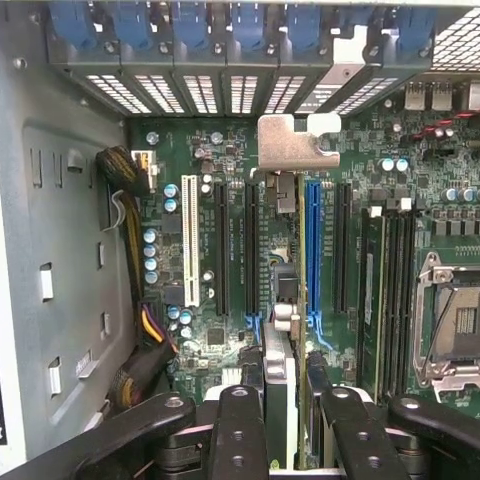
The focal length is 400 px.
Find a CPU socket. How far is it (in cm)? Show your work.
Location: (465, 302)
Edges: (463, 387), (466, 266)
Apparent span = sqrt((466 - 463)^2 + (387 - 266)^2) = 121 px
Real span: about 8.8 cm
Depth = focal length * real span / apparent span = 400 * 8.8 / 121 = 29.1 cm
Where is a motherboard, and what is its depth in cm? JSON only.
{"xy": [423, 235], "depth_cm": 27.7}
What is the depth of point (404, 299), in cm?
27.9
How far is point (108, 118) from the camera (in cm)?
22.3
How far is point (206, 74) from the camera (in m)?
0.163
